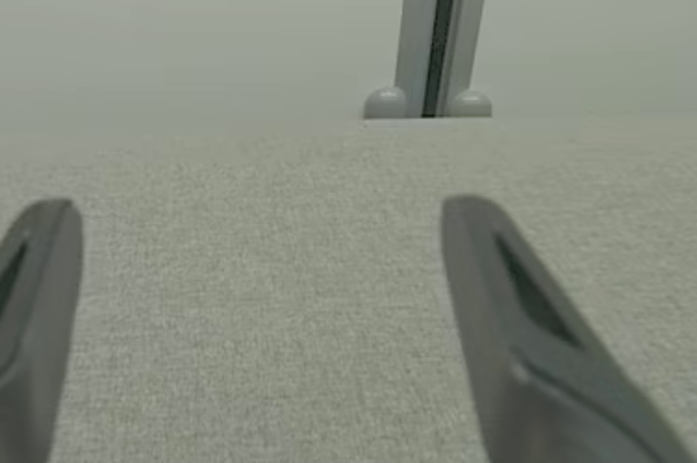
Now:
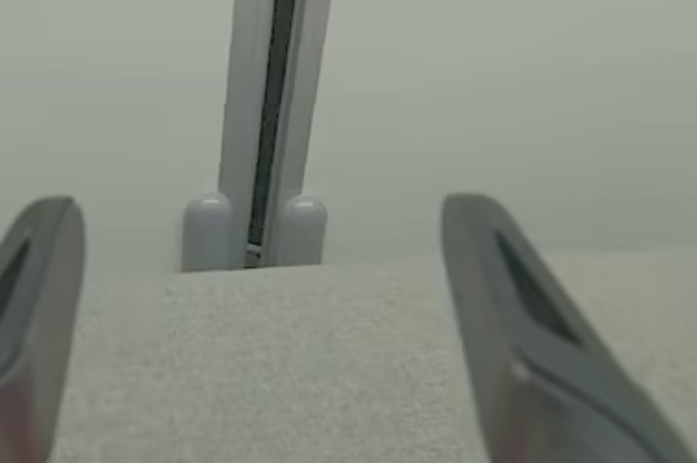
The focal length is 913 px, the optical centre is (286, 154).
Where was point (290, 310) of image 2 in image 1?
[462, 134]
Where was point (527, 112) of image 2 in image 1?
[684, 14]
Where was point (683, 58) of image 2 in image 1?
out of view
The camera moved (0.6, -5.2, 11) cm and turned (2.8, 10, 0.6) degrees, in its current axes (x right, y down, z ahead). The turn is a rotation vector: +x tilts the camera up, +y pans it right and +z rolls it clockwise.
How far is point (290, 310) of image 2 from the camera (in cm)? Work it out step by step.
Same point in image 1: (462, 134)
Lens distortion: small
With the camera's turn undone = (462, 134) rotated by (-2.8, -10, -0.6) degrees = (301, 178)
Parallax in y = 178 - 310 = -132 px
Pixels from centre = 178 - 154 = 24 px
Depth = (focal length * move down - pixels from centre * move ahead) / parallax = (913 * (-5.2) - 24 * 11) / (-132) = (-4747.6 - 264) / (-132) = -5011.6 / (-132) = 38.0 cm
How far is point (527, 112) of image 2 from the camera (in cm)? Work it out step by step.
Same point in image 1: (684, 14)
Lens distortion: small
With the camera's turn undone = (684, 14) rotated by (-2.8, -10, -0.6) degrees = (503, 63)
Parallax in y = 63 - 112 = -49 px
Pixels from centre = 63 - 154 = -91 px
Depth = (focal length * move down - pixels from centre * move ahead) / parallax = (913 * (-5.2) - (-91) * 11) / (-49) = (-4747.6 - (-1001)) / (-49) = -3746.6 / (-49) = 76.5 cm
